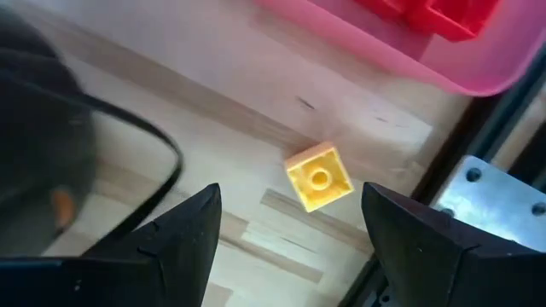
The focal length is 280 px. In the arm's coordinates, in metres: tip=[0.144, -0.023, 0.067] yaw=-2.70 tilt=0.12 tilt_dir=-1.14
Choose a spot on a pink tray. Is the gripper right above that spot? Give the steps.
Pink tray: at (376, 41)
Spot straight below the gripper: (287, 153)
Gap right in the picture ~ 0.031 m
Gap up in the picture ~ 0.061 m
Picture right, in the arm's axes = (cos(yaw), sin(yaw)) = (cos(-2.70), sin(-2.70)) = (-0.904, -0.427)
Picture up, in the arm's axes = (-sin(yaw), cos(yaw)) = (0.427, -0.904)
Move = gap right * picture right + gap up * picture up = 0.031 * (-0.904, -0.427) + 0.061 * (0.427, -0.904) = (-0.002, -0.068) m
Target = tip + move = (0.144, -0.023) + (-0.002, -0.068) = (0.142, -0.091) m
Distance to move = sqrt((-0.002)**2 + (-0.068)**2) = 0.068 m
Lined up (within 0.02 m)? 0.068 >= 0.02, so no
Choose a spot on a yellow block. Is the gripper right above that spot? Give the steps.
Yellow block: at (316, 170)
Spot straight below the gripper: (287, 153)
Gap right in the picture ~ 0.016 m
Gap up in the picture ~ -0.006 m
Picture right, in the arm's axes = (cos(yaw), sin(yaw)) = (cos(-2.70), sin(-2.70)) = (-0.904, -0.427)
Picture up, in the arm's axes = (-sin(yaw), cos(yaw)) = (0.427, -0.904)
Move = gap right * picture right + gap up * picture up = 0.016 * (-0.904, -0.427) + (-0.006) * (0.427, -0.904) = (-0.017, -0.001) m
Target = tip + move = (0.144, -0.023) + (-0.017, -0.001) = (0.127, -0.024) m
Distance to move = sqrt((-0.017)**2 + (-0.001)**2) = 0.017 m
Lined up (within 0.02 m)? 0.017 < 0.02, so yes
